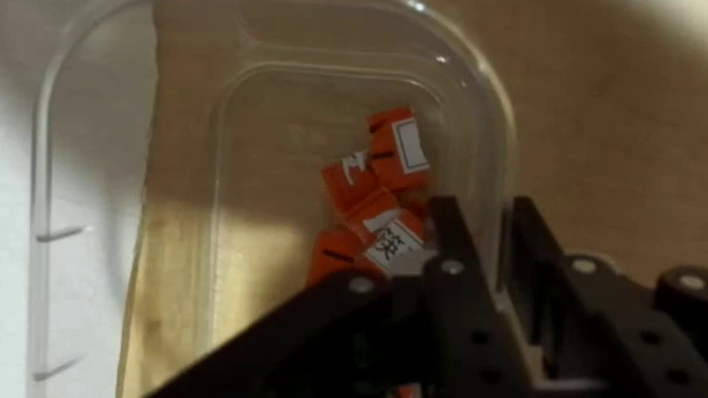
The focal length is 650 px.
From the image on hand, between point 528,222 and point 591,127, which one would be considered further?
point 591,127

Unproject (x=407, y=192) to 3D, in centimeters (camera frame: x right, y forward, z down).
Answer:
(2.0, 24.2, -0.2)

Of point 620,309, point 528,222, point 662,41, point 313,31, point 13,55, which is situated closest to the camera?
point 620,309

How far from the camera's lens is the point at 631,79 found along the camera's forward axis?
0.221 meters

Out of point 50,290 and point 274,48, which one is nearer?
point 274,48

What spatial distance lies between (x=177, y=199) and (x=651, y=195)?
18.1 cm

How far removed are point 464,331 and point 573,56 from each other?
0.155m

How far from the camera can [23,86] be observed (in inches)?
10.62

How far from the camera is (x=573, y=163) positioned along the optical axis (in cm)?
23.0

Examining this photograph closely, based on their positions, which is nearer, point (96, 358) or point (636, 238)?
point (636, 238)

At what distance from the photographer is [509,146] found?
9.01 inches

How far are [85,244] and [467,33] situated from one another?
178 mm

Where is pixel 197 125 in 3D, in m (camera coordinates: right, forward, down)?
(-0.062, 0.258, -0.029)

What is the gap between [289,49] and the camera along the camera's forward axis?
0.245 meters

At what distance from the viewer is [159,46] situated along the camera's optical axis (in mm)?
255

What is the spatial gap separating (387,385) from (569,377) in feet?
0.117

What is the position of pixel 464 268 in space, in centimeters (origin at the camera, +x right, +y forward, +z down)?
(2.2, 12.8, 1.4)

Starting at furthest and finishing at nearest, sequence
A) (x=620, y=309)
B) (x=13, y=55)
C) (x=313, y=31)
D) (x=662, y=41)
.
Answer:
(x=13, y=55)
(x=313, y=31)
(x=662, y=41)
(x=620, y=309)

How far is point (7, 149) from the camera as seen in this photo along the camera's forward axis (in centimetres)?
27.6

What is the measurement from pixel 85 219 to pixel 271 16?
0.116m

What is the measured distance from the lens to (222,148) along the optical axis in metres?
0.257

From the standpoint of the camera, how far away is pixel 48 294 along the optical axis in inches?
11.12

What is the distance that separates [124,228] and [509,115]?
0.161 metres
